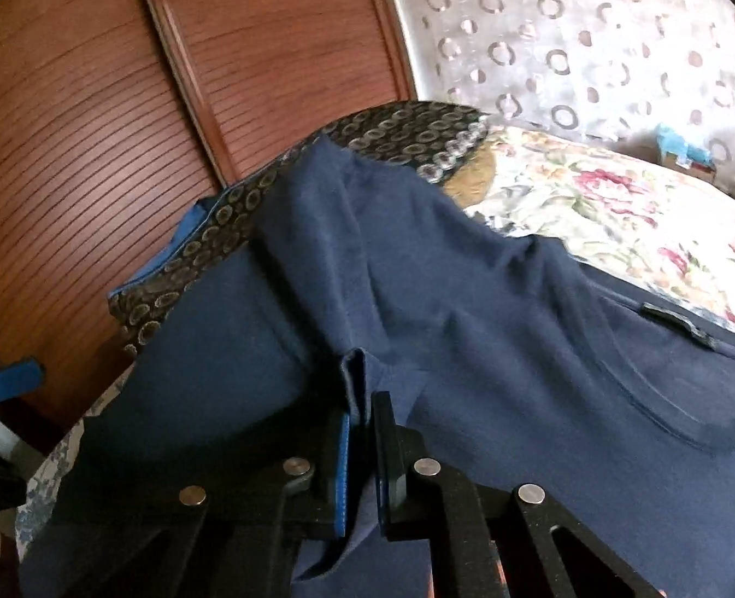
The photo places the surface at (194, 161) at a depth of 77 cm.
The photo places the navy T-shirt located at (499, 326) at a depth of 18 cm.
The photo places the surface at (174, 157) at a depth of 73 cm.
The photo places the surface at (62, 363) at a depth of 63 cm.
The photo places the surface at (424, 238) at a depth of 21 cm.
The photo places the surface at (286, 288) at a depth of 16 cm.
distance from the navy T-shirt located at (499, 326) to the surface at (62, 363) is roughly 98 cm
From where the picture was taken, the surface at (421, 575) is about 10 cm away.
